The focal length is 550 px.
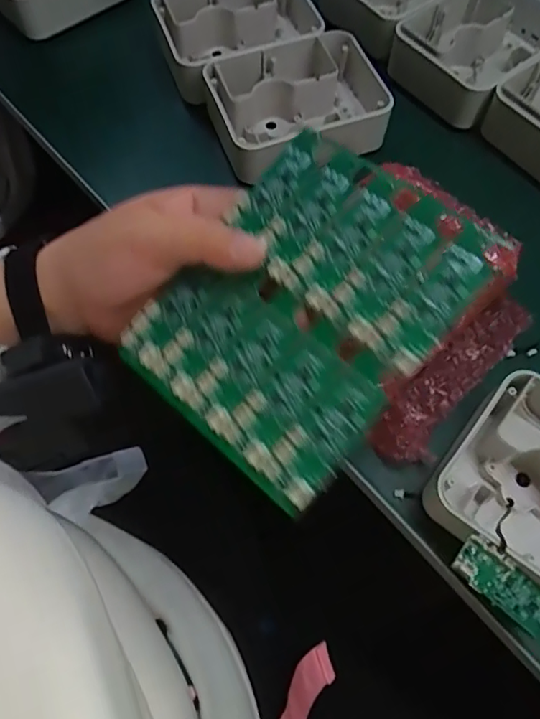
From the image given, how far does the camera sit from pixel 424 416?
0.352 metres

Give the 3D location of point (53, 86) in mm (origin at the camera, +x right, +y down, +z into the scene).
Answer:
(-231, -292, 585)

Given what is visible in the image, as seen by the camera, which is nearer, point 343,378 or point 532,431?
point 343,378

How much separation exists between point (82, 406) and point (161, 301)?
0.878 feet

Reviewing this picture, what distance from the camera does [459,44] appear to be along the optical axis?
449mm

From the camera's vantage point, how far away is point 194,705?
32.9 cm

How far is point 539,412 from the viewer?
1.106 feet

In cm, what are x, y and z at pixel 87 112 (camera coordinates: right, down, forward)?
(-21.1, -28.6, 63.3)

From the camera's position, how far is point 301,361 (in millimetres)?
244

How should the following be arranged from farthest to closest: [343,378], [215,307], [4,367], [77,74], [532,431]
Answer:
1. [77,74]
2. [532,431]
3. [4,367]
4. [215,307]
5. [343,378]

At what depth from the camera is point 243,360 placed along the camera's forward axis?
25.2 cm

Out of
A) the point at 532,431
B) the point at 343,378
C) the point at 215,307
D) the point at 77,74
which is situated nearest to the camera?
the point at 343,378

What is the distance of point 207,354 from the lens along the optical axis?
0.258 meters

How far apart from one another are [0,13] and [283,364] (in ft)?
1.483

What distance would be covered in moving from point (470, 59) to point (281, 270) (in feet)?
1.126

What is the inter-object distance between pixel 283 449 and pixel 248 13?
1.329ft

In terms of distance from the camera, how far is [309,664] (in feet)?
1.451

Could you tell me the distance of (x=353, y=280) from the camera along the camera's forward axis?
0.244 m

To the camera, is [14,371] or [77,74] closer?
[14,371]

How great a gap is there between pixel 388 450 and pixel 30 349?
8.17 inches

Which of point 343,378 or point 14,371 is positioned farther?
point 14,371

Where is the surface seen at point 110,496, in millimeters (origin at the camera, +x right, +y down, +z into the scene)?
(-128, 110, 440)

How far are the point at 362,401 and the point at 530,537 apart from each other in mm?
160
